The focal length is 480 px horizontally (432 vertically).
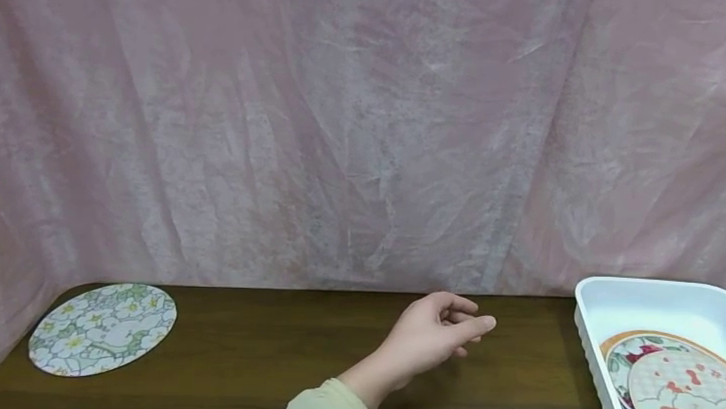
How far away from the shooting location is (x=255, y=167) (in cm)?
64.3

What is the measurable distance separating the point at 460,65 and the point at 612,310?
0.458 meters

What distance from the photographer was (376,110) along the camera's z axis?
0.534m

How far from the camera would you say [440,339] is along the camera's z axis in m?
0.498

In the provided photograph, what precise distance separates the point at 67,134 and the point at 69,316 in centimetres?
30.3

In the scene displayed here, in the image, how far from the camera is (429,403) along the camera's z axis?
58.8cm

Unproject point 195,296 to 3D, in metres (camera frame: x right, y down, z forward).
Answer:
(-0.261, 0.160, 0.784)

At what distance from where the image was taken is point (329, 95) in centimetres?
53.6

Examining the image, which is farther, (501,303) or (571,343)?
(501,303)

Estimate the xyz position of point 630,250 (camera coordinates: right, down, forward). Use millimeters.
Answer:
(398, 75, 683)

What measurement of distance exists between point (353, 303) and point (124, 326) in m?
0.325

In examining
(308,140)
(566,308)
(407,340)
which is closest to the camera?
(407,340)

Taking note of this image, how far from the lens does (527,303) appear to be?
2.466ft

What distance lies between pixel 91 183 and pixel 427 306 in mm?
467

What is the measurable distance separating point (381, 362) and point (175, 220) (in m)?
0.386

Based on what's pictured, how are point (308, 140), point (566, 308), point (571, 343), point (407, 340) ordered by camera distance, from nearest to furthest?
point (407, 340) < point (308, 140) < point (571, 343) < point (566, 308)

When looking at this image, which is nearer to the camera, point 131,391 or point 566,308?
point 131,391

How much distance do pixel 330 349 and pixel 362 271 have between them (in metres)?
0.132

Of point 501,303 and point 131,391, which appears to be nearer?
point 131,391

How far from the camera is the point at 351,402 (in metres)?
0.449

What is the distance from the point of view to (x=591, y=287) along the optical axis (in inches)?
26.48

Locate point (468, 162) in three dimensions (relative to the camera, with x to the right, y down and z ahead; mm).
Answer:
(129, -57, 582)

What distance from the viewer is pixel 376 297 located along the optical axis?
76.8 centimetres
